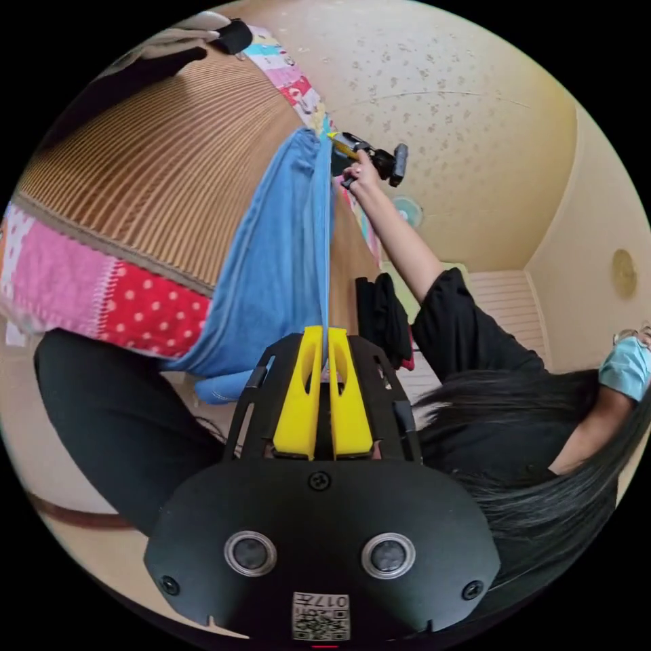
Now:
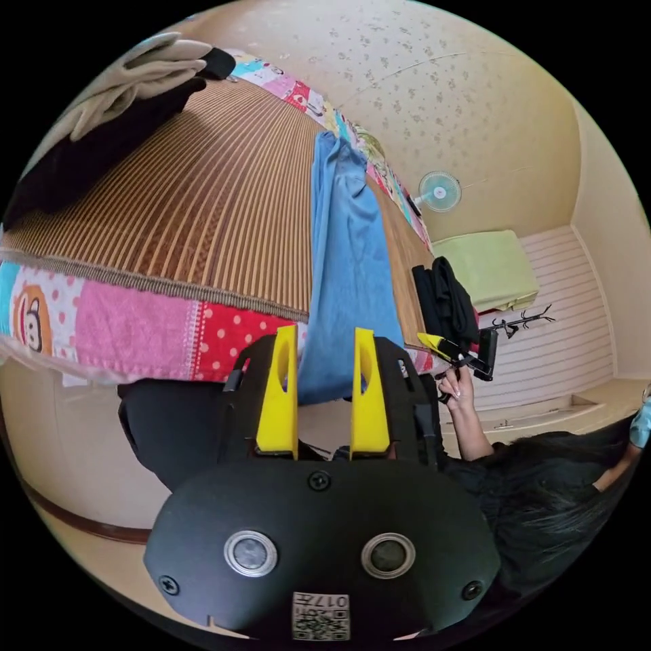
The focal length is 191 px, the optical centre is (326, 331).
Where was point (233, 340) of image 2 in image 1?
[141, 304]
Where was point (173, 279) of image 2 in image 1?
[100, 232]
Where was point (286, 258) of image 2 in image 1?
[214, 235]
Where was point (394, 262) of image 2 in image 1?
[337, 268]
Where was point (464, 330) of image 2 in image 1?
[396, 345]
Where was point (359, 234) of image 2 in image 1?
[303, 233]
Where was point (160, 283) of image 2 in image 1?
[87, 234]
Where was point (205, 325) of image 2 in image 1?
[116, 283]
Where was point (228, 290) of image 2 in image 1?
[146, 253]
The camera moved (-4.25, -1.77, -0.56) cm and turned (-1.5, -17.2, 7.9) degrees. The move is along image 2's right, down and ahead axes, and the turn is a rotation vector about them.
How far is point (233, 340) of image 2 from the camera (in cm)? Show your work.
Same point in image 1: (141, 304)
Lens distortion: too large to triangulate
Depth ≈ 19.1 cm
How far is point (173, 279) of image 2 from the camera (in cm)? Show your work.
Same point in image 1: (100, 232)
Lens distortion: too large to triangulate
Depth ≈ 15.1 cm
